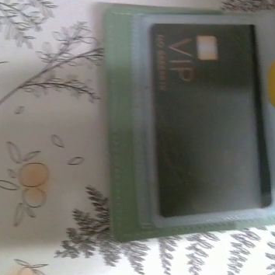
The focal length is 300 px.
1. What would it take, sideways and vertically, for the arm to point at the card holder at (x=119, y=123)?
1.0 cm left; 0.9 cm up
